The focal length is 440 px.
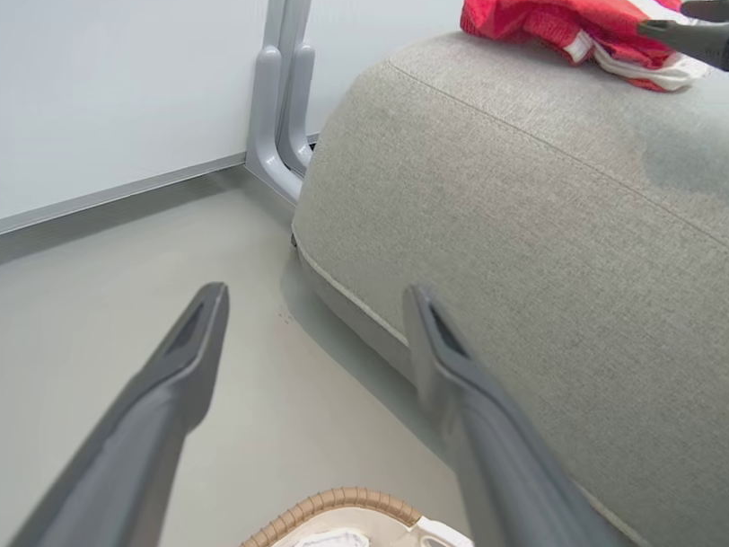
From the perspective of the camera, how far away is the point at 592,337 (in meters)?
0.32

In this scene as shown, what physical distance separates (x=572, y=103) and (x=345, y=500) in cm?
32.3

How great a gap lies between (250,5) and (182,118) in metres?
0.16

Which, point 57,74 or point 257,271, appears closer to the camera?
point 57,74

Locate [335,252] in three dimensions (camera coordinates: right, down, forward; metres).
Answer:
(-0.029, -0.020, 0.430)

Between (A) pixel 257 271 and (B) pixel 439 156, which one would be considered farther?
(A) pixel 257 271

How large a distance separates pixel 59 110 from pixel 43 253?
16.8 cm

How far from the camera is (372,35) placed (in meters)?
0.71

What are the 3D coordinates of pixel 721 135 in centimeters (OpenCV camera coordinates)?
(25.2, -9.8, 33.7)

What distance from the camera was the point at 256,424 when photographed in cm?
41.7

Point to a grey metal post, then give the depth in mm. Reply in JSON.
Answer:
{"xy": [281, 99], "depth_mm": 623}

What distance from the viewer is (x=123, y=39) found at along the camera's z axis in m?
0.41

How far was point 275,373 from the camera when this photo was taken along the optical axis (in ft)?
1.52

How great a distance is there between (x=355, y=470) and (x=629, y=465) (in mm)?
219

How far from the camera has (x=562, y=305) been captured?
32.3 centimetres

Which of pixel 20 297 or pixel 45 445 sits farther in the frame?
pixel 20 297

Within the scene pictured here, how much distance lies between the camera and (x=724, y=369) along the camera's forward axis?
283 mm

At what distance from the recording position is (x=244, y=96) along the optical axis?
1.904ft
